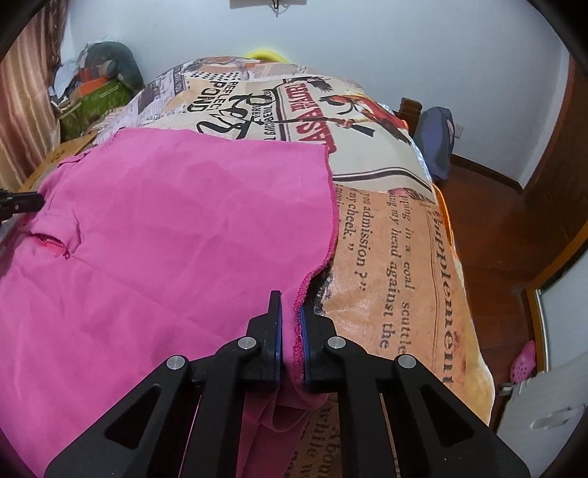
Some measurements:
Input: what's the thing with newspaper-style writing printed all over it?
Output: a printed bed sheet or cover
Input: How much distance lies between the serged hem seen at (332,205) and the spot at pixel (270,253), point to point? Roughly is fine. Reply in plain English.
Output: Approximately 6 cm.
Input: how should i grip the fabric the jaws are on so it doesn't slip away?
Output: pinch it firmly right at the stitched edge, and lift slowly so the rest of the cloth can follow.
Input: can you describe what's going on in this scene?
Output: a black two-fingered gripper is holding the edge of a pink piece of cloth or clothing over a bed with a printed cover. another dark gripper seems to be at the cloth's far left side. behind it there's a plain pale wall, a curtain on the left and a dark reddish-brown floor on the right.
